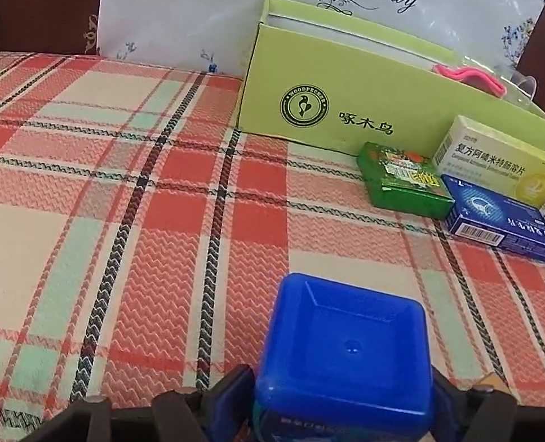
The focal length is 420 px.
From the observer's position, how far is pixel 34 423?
12.8 cm

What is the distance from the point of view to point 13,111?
29.1 cm

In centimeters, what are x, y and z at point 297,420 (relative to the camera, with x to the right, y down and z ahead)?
(0.6, 5.4, 10.4)

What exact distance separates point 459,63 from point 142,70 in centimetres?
35.0

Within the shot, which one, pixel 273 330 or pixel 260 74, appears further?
pixel 260 74

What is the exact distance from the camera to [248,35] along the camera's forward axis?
42.7cm

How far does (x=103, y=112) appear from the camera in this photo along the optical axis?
31.4cm

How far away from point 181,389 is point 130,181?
0.470 ft

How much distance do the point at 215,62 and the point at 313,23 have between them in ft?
0.380

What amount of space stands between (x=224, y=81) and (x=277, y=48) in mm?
141

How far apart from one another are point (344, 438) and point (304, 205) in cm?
18.2

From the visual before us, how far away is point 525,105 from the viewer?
1.202 ft

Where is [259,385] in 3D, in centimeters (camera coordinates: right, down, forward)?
(-0.4, 4.4, 10.7)

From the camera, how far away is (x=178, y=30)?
1.380 feet

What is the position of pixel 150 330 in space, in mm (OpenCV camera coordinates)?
(-56, 47, 178)

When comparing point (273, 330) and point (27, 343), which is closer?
point (273, 330)

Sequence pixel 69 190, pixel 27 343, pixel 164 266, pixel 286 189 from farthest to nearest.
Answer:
pixel 286 189 → pixel 69 190 → pixel 164 266 → pixel 27 343

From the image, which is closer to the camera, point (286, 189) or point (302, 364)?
point (302, 364)

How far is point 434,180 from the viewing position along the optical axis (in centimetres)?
30.6

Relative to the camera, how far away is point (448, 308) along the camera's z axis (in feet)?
0.744

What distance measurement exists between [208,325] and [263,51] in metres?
0.198

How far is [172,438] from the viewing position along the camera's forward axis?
0.247ft

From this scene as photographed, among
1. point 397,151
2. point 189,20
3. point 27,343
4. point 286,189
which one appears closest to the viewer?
point 27,343
